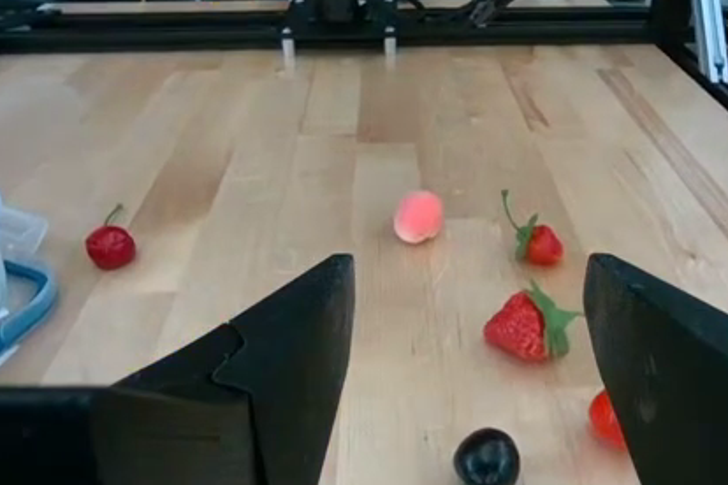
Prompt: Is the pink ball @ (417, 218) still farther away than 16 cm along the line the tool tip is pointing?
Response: yep

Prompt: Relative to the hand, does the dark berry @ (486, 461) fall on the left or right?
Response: right

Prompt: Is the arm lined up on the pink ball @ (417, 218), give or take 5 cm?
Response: nope

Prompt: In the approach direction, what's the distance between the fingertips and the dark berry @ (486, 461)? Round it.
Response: 0.07 m

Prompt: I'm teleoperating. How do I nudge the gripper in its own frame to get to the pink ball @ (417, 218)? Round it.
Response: left by 0.01 m, down by 0.08 m, forward by 0.22 m

